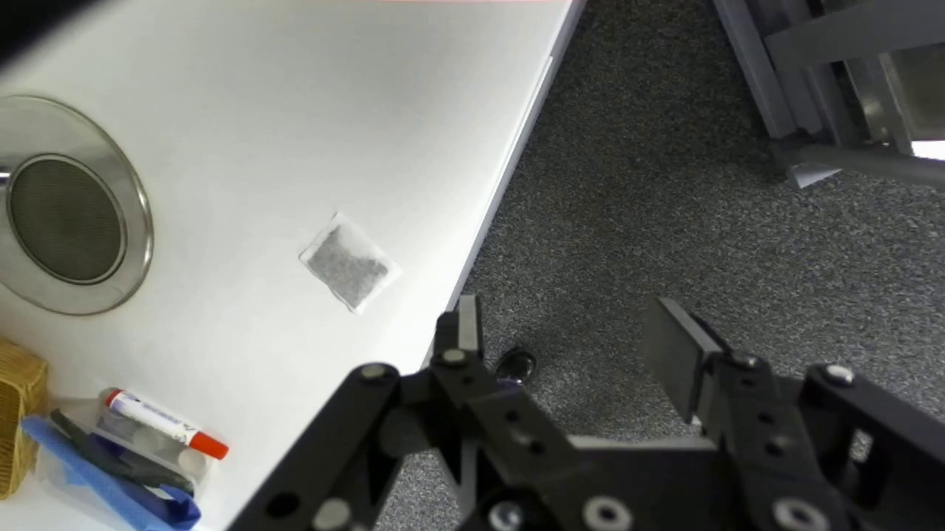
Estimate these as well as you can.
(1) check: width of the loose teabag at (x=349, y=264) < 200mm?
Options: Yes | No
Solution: Yes
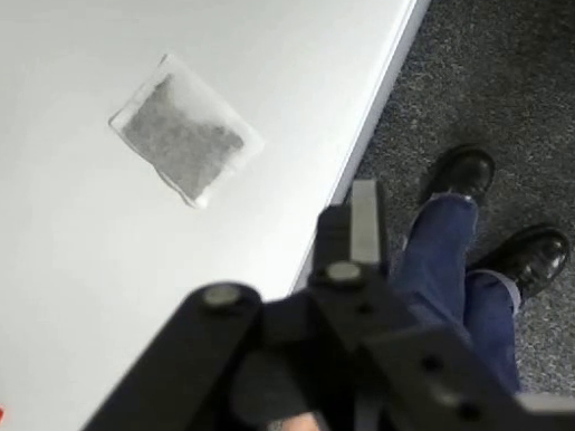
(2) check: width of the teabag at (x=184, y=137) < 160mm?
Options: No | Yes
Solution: Yes
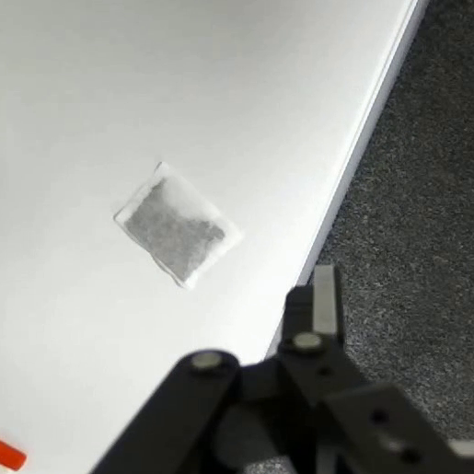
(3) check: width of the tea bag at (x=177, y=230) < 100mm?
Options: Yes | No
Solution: Yes
